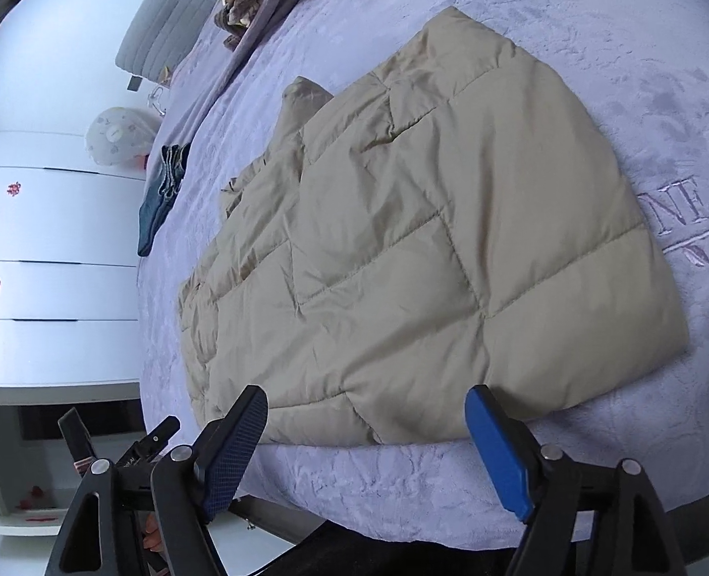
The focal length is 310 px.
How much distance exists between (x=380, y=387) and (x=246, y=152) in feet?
1.499

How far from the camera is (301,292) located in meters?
0.219

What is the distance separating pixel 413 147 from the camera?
158mm

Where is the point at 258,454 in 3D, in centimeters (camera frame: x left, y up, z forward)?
(12.0, -20.1, 32.8)

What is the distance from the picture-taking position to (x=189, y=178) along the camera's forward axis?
67.8 centimetres

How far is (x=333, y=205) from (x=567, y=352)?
0.156 meters

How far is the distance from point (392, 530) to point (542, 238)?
225 millimetres

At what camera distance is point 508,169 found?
12.0cm

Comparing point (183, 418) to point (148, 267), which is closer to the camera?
point (183, 418)

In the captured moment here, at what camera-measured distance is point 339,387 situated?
0.179 metres

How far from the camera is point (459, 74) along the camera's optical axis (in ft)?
0.473

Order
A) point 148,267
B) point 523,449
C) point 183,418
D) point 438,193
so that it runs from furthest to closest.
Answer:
point 148,267 → point 183,418 → point 438,193 → point 523,449

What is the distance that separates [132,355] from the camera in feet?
5.164

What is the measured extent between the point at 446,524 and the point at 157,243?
985 millimetres

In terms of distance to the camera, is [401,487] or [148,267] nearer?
[401,487]

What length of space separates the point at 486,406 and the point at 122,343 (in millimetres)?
2114

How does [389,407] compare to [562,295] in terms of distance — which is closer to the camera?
[562,295]

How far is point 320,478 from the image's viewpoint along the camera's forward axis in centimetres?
24.8

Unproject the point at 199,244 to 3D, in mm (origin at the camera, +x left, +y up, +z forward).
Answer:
(299, 88, 543)

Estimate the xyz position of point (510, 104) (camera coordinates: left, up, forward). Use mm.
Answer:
(-74, 91, 117)

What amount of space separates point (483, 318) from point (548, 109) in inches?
4.08

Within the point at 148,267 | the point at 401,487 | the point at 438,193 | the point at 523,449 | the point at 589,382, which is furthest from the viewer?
the point at 148,267

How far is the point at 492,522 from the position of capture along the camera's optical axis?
13.8cm
